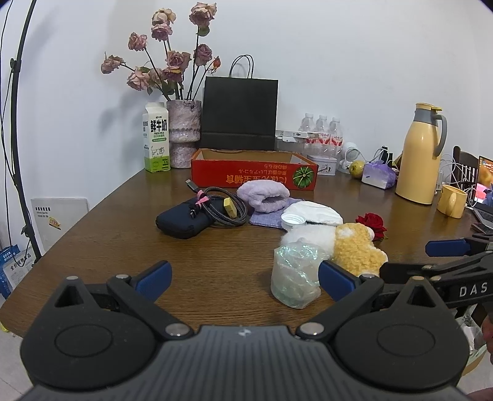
Panning a tight window horizontally from the dark pouch at (177, 223) toward the plush at (266, 195): is that a pan to the right or left? right
If the image were rotated 180 degrees, which side of the iridescent plastic wrapper at (295, 284) would the dark pouch at (177, 223) be on, right or left? right
When handing tools across in bottom-to-top image order, which of the iridescent plastic wrapper at (295, 284) or the plush at (266, 195) passes over last? the plush
